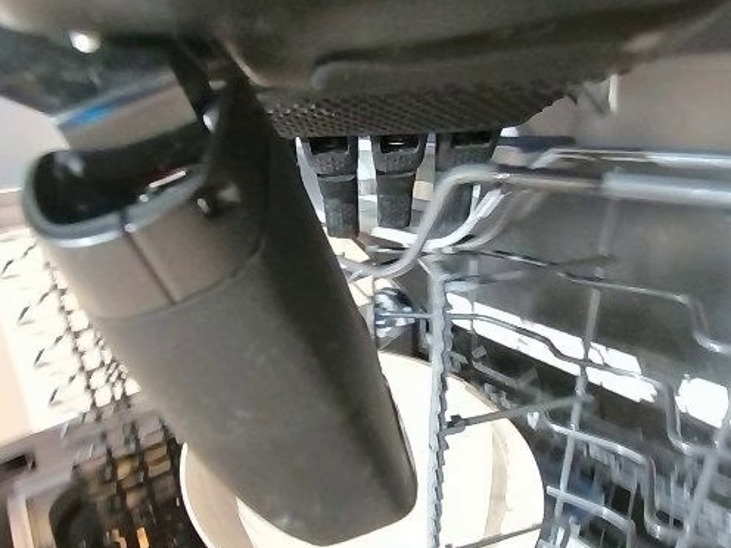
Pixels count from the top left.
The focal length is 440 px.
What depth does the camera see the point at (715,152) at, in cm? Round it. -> about 16 centimetres
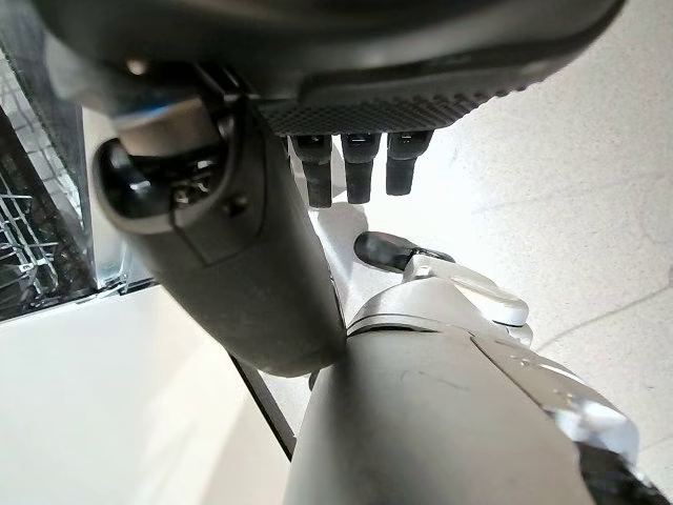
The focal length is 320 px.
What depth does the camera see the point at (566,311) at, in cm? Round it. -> about 78 centimetres
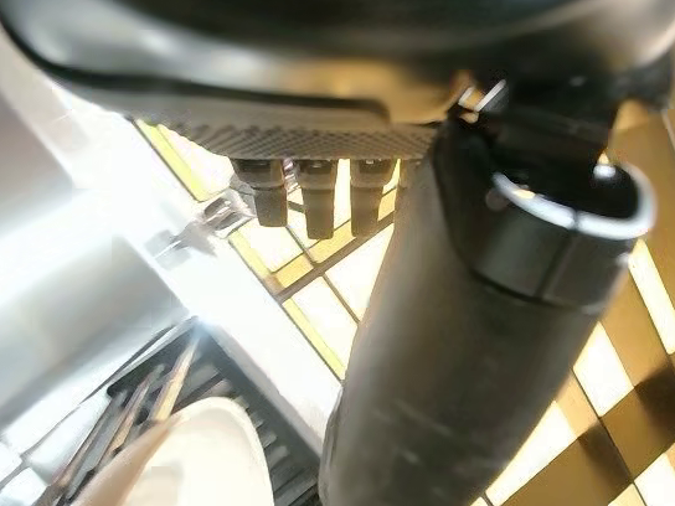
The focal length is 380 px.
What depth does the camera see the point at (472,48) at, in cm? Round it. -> about 4 centimetres
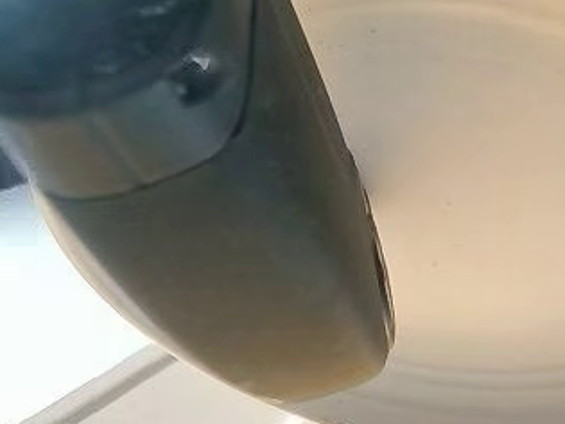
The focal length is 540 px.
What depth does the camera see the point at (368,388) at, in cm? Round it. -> about 18 centimetres
